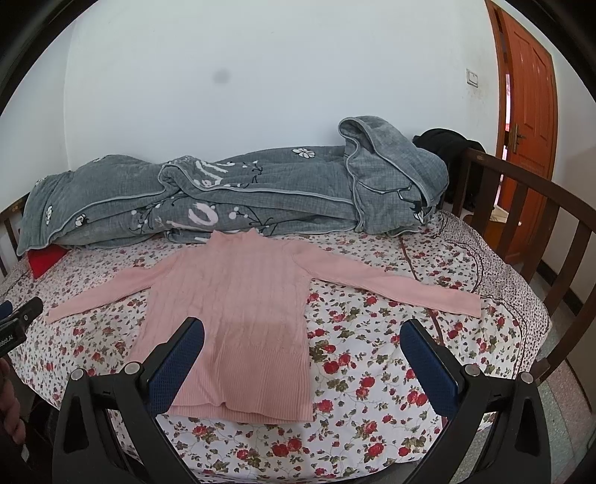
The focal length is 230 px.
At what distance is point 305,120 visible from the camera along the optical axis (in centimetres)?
82.6

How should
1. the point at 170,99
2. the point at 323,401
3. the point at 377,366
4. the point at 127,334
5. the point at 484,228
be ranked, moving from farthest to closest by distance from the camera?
the point at 170,99
the point at 484,228
the point at 127,334
the point at 377,366
the point at 323,401

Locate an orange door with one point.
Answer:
[529,112]

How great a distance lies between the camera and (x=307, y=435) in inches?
9.13

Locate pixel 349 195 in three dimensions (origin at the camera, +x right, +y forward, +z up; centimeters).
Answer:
(13.9, 64.9, 17.0)

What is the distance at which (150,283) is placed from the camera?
0.485 meters

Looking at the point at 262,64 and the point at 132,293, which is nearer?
the point at 132,293

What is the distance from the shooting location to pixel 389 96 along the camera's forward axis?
780mm

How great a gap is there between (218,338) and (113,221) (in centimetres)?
60.7

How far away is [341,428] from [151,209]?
75.4 centimetres

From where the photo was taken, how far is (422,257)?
56.9cm

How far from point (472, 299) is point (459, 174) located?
480 mm

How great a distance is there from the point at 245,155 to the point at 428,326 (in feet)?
2.750

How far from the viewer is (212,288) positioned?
0.469 metres

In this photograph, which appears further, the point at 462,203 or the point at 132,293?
the point at 462,203

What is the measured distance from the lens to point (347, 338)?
0.345m

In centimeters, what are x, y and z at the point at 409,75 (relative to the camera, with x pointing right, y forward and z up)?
(48.6, 71.8, 80.7)

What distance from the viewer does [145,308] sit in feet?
1.350
